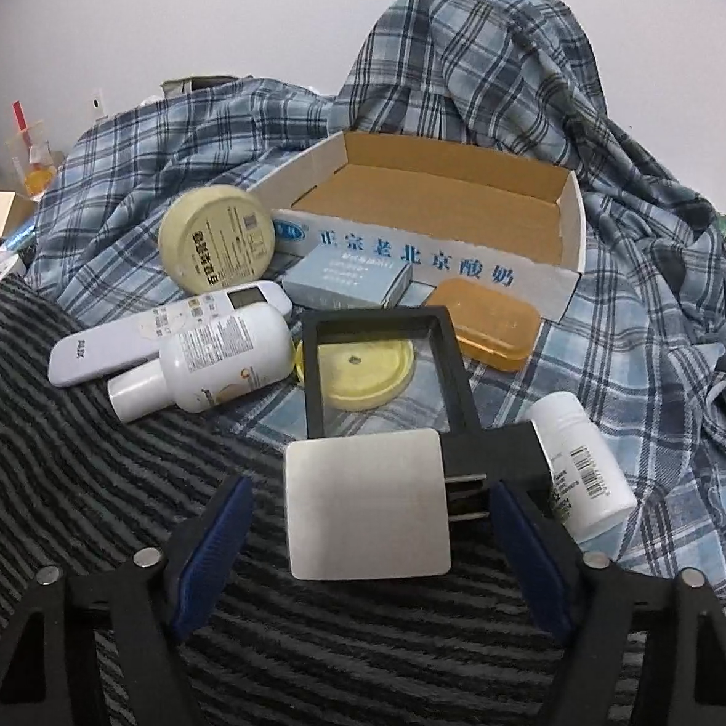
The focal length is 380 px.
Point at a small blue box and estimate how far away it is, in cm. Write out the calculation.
Position in the image: (329, 279)
Endpoints: (288, 270), (403, 293)
Apparent span = √((403 − 288)² + (293 − 270)²) = 117 px
True span ≈ 7.0 cm
Depth = focal length × true span ÷ apparent span = 380 × 7.0 ÷ 117 = 22.7 cm
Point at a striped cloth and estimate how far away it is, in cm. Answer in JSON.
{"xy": [411, 671], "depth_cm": 8.3}
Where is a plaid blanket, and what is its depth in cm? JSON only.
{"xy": [640, 329], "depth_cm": 18.5}
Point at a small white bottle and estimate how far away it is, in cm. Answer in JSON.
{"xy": [244, 351], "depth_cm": 15.8}
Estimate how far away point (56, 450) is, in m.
0.127
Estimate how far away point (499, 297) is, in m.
0.199
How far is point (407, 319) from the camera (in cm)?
17.8
